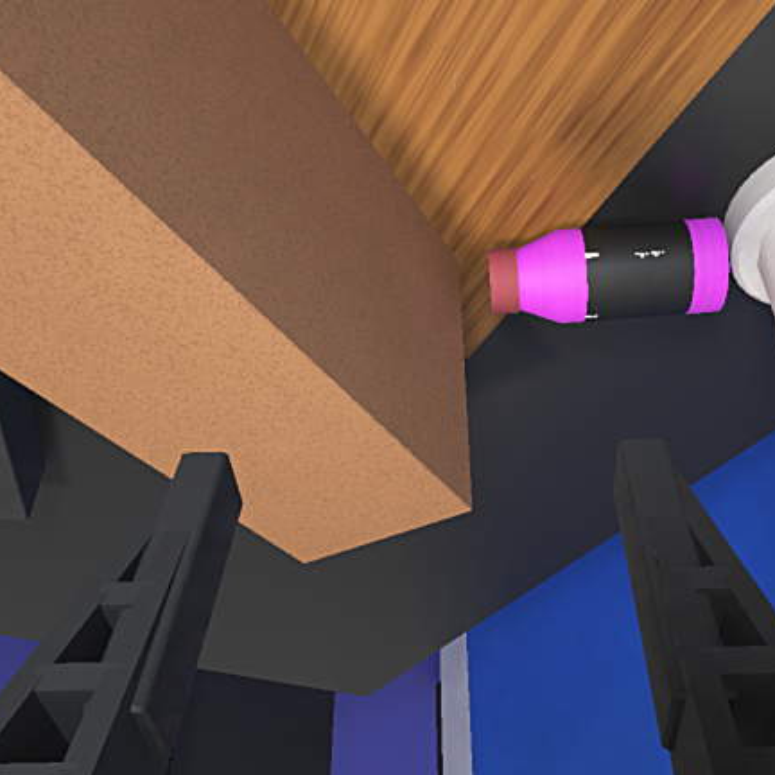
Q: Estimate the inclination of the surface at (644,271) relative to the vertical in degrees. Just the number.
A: 48
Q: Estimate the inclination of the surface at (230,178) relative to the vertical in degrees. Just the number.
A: 0
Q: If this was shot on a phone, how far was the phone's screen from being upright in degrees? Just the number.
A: 39
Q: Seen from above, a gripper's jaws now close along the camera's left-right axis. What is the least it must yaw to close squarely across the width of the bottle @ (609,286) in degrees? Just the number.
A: 81
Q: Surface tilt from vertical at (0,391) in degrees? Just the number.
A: 1
